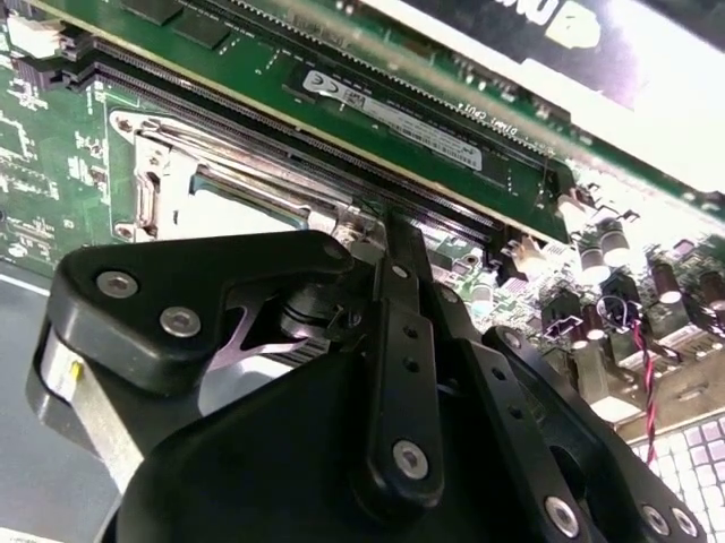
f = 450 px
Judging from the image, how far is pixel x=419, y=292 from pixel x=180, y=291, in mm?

70 millimeters.

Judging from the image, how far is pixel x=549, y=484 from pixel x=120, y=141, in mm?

160 millimeters.

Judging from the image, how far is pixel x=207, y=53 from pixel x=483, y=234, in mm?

96 millimeters.

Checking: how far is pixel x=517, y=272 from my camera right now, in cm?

14.2 centimeters.

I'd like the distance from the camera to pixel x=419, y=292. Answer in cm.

13.0 centimeters.

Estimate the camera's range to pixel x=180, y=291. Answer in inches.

3.2 inches.

